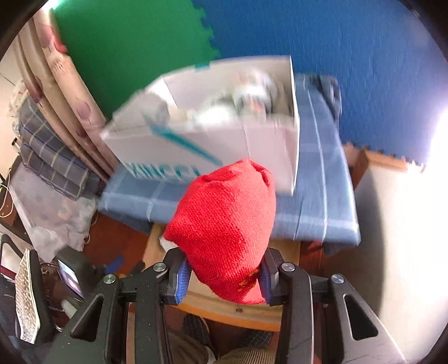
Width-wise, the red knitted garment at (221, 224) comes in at 6 cm.
